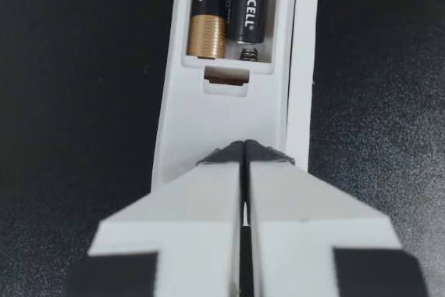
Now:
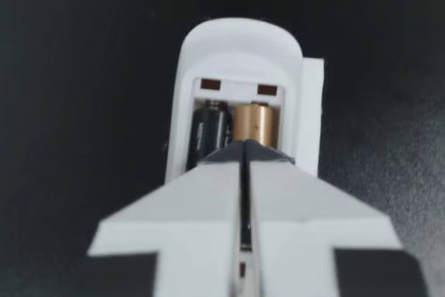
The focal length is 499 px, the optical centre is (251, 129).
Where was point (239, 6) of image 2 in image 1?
out of view
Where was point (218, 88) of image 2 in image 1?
out of view
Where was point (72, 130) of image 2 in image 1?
out of view
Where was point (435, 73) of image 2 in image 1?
out of view
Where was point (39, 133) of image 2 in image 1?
out of view
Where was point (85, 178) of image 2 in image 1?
[97, 12]
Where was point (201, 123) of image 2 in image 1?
out of view
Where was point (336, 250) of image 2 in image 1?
on the gripper
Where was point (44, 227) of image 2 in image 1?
[59, 56]
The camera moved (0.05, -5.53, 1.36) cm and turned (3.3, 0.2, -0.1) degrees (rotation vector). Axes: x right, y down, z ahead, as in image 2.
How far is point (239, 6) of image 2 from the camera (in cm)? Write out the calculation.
Match in image 1: out of view, so can't triangulate
Depth by eye ~ 20.6 cm
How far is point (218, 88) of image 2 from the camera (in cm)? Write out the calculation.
Match in image 1: out of view, so can't triangulate
Depth by eye ~ 17.9 cm
